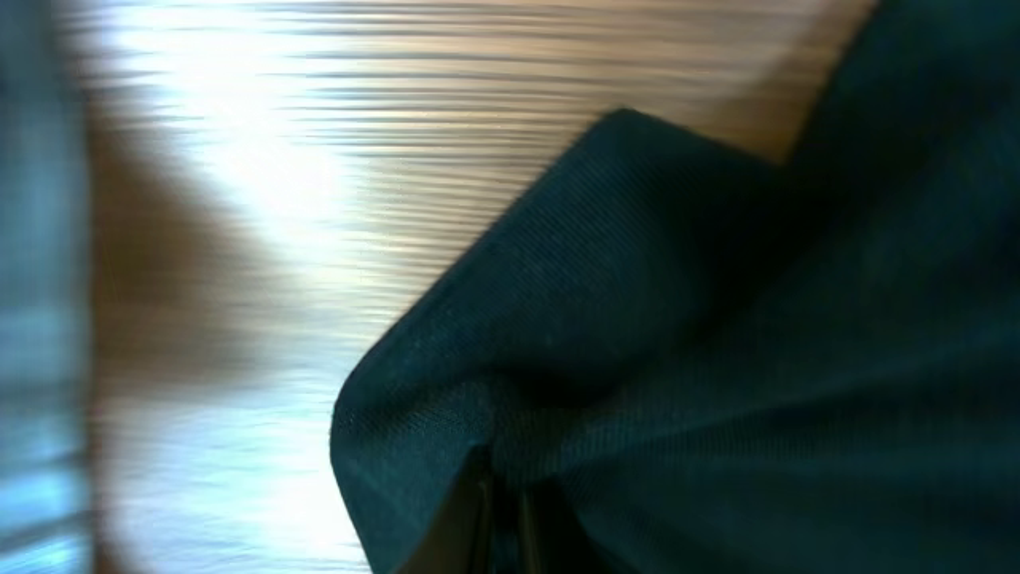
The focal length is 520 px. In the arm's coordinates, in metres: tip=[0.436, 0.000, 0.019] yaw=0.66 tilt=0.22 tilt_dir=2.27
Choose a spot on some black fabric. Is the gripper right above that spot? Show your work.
Black fabric: pixel (713, 340)
Where the gripper would land: (507, 411)
Gap right in the picture ≈ 0.046 m
Gap up in the picture ≈ 0.016 m
Picture right, in the arm's axes = (cos(yaw), sin(yaw)) = (cos(0.66), sin(0.66)) = (0.790, 0.613)
Picture up, in the arm's axes = (-sin(yaw), cos(yaw)) = (-0.613, 0.790)
Move = gap right × picture right + gap up × picture up = 0.046 × (0.790, 0.613) + 0.016 × (-0.613, 0.790) = (0.027, 0.041) m
Goal = tip + move = (0.436, 0.000) + (0.027, 0.041) = (0.463, 0.041) m
Distance to move = √(0.027² + 0.041²) = 0.049 m
Lined up (within 0.02 m)? 0.049 ≥ 0.02, so no
